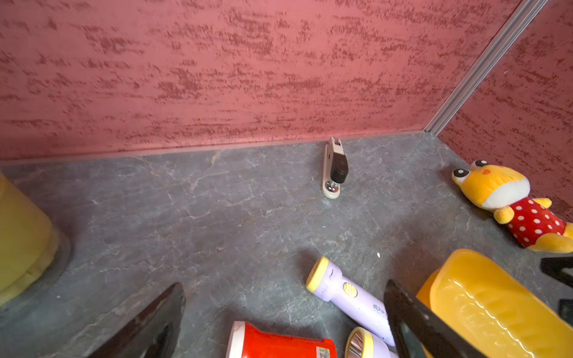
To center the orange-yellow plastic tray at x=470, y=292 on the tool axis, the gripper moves 293 mm to the right and 206 mm down.
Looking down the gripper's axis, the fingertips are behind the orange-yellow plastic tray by 143 mm.
